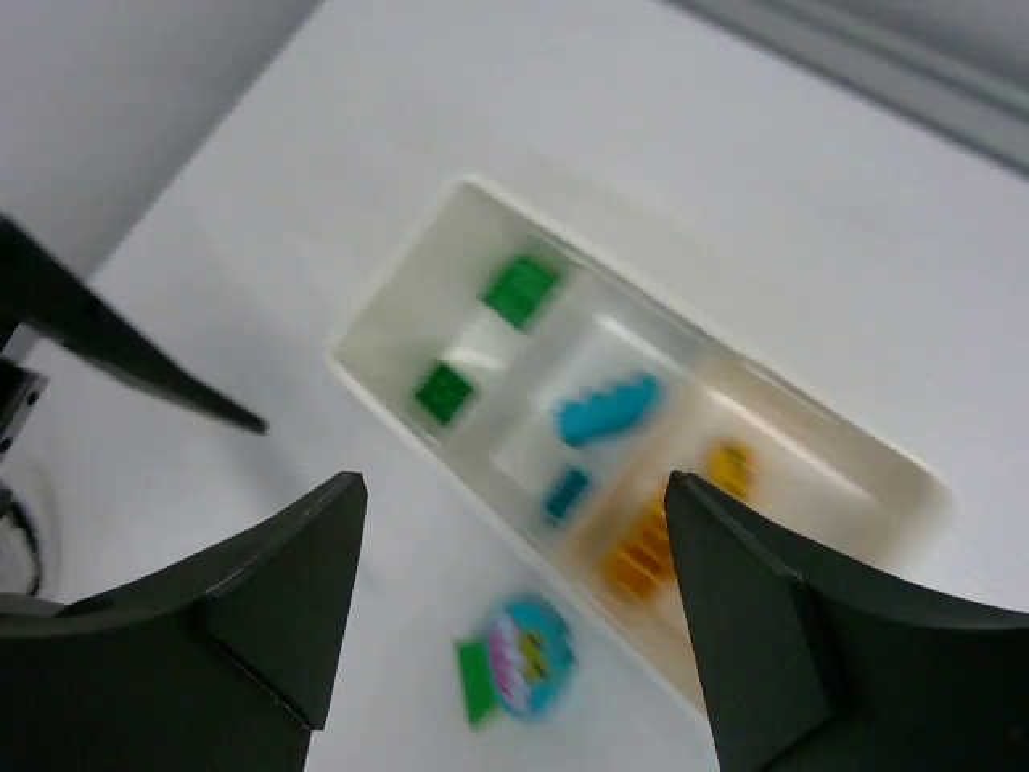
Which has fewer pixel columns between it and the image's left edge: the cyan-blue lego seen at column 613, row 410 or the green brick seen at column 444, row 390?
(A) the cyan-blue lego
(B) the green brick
B
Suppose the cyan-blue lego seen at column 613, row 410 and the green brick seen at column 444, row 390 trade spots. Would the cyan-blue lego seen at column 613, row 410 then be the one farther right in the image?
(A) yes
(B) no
B
